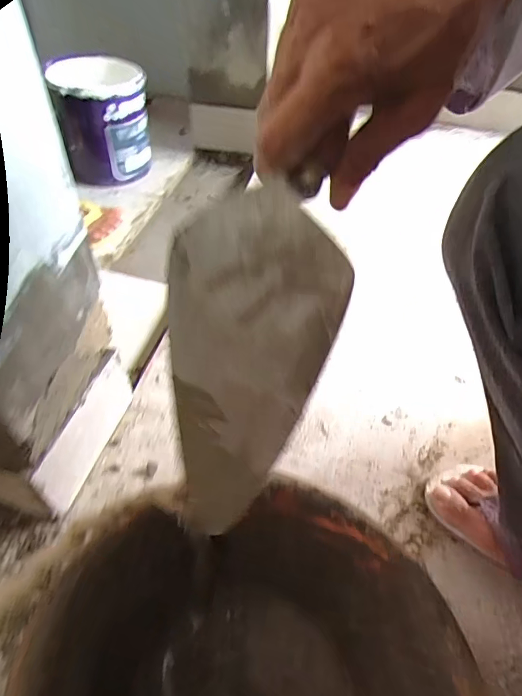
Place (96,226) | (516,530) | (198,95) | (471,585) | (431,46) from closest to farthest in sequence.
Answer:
(431,46) < (516,530) < (471,585) < (96,226) < (198,95)

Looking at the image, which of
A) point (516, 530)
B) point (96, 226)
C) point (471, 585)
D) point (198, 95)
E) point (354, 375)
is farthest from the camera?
point (198, 95)

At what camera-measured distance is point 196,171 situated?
96.7cm

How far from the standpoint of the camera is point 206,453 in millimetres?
226

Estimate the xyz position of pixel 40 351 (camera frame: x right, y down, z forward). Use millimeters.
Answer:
(-178, 3, 354)

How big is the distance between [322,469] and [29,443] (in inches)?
12.22

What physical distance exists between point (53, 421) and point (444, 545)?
1.364ft

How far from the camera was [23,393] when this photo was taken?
341 mm

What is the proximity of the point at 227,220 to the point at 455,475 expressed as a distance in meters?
0.43

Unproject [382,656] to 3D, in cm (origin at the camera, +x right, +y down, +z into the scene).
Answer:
(8.6, 21.8, 31.0)

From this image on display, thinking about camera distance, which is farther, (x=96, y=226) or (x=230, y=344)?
(x=96, y=226)

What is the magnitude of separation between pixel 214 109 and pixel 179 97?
0.371 ft

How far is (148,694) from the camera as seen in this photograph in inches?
12.64

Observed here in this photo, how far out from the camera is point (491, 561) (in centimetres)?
44.9

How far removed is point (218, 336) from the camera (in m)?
0.21

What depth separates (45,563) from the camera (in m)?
0.25

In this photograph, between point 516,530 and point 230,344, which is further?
point 516,530

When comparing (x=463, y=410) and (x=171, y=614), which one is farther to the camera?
(x=463, y=410)

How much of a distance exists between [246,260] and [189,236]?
0.03 metres

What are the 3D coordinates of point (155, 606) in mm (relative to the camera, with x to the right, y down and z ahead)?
(-86, 210, 355)

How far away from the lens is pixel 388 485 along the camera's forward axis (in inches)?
19.89

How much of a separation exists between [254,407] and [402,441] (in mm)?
387

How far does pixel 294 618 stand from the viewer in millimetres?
361
